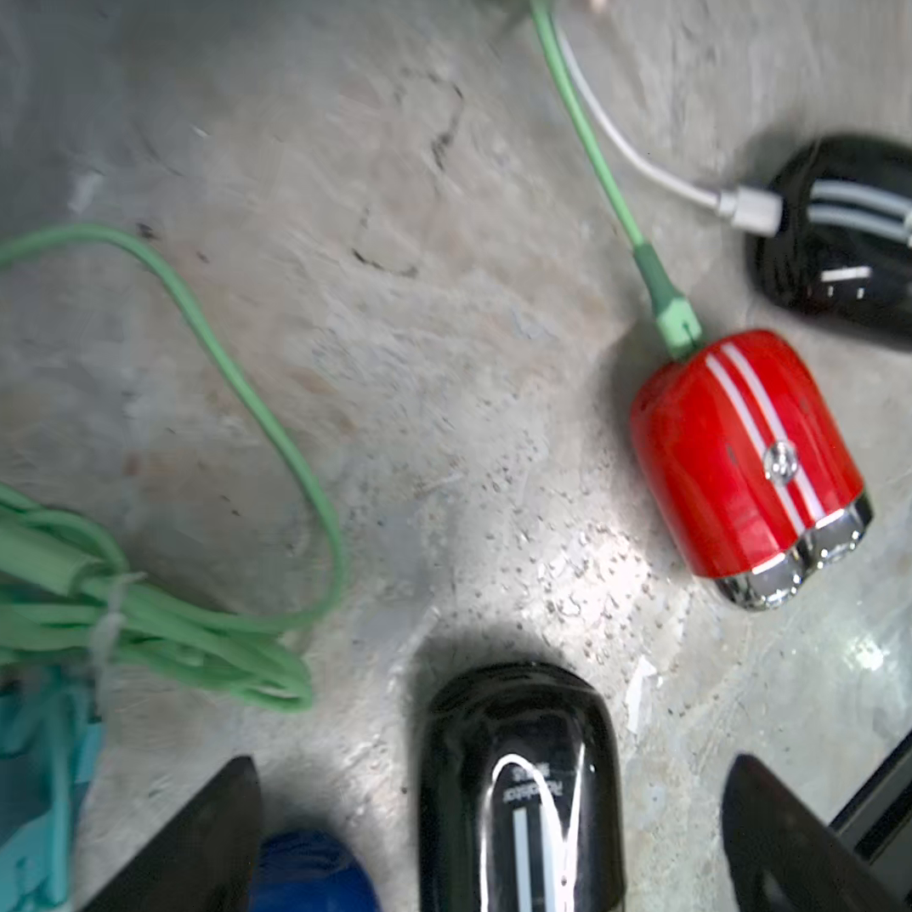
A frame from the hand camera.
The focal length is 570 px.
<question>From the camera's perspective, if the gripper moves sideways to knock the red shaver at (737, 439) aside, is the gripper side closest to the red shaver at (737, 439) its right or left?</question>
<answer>right</answer>
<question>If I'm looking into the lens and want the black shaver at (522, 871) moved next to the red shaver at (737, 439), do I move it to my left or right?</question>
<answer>left</answer>
